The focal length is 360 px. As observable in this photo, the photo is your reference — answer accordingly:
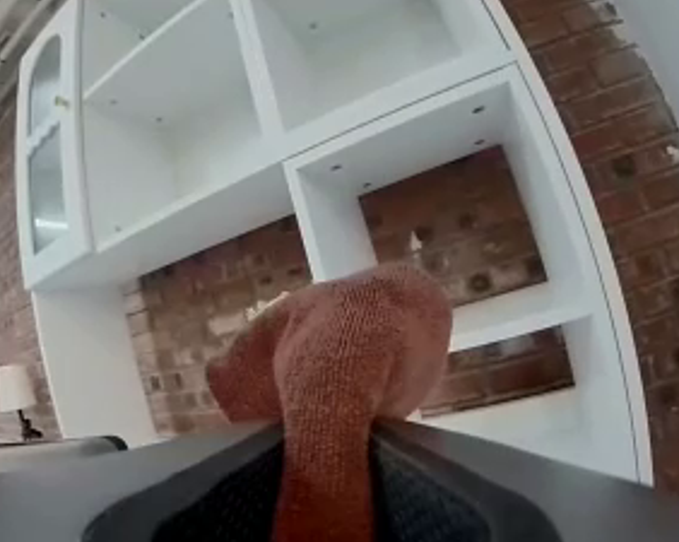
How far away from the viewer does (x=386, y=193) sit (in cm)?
69.3

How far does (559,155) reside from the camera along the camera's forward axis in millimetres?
315

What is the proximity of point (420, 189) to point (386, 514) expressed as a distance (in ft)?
2.083

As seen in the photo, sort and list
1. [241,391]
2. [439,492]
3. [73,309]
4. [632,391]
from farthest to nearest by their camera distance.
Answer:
[73,309], [632,391], [241,391], [439,492]

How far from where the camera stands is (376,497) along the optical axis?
3.72 inches

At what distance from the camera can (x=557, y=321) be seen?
1.069 feet

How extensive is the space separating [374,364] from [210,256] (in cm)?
82.9

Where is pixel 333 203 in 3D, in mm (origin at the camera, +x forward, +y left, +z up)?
(502, 8, 94)

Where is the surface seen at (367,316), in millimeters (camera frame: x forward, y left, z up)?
(110, -8, -14)

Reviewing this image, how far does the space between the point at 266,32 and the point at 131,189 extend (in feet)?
1.432

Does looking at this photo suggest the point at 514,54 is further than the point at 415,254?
No

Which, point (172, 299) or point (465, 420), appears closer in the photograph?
point (465, 420)

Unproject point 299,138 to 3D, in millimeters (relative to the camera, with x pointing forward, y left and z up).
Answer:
(416, 48, 159)

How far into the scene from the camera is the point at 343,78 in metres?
0.645

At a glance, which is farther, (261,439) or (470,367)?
(470,367)

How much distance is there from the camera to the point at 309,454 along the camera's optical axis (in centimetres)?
9.5

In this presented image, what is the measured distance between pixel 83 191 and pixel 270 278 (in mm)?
424

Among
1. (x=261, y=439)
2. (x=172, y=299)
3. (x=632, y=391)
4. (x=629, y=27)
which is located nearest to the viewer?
(x=261, y=439)

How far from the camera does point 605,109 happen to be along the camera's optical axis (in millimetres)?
538

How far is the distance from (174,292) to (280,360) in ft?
2.992

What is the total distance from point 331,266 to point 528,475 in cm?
37.2

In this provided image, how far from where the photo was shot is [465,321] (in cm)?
44.5

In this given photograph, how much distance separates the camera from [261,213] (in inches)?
24.96
